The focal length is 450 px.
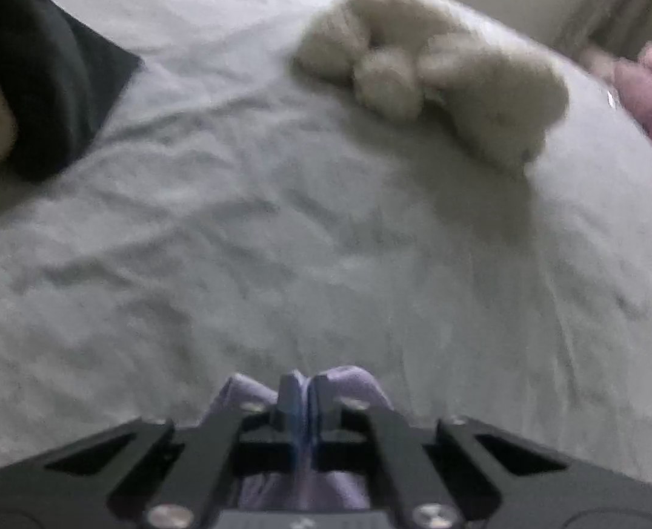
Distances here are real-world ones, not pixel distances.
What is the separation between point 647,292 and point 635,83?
0.96m

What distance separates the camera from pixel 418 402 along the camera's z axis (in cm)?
20.0

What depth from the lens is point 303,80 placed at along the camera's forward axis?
39.7cm

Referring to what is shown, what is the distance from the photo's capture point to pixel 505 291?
0.917 feet

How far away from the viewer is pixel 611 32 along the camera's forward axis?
168.1 centimetres

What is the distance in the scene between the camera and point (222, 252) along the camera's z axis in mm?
225

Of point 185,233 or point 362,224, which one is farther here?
point 362,224

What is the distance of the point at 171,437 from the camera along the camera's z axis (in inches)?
3.47

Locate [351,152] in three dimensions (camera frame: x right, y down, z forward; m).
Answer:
(0.020, -0.084, 0.333)

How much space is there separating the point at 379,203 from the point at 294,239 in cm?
7.8

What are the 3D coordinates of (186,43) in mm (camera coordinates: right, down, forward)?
(-133, -217, 391)

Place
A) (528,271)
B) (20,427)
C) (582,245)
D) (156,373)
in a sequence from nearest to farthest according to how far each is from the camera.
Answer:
(20,427), (156,373), (528,271), (582,245)

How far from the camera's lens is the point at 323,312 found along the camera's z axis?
220 mm

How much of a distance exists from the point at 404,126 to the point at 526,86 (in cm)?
12.2

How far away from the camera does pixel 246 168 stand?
27.9cm

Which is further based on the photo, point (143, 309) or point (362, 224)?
point (362, 224)

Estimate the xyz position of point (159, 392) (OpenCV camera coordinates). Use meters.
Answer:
(-0.065, 0.050, 0.165)

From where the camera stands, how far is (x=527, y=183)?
1.332 ft

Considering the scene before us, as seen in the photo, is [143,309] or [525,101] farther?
[525,101]

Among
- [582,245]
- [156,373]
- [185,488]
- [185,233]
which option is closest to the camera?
[185,488]

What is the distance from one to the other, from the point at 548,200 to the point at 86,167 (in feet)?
1.28
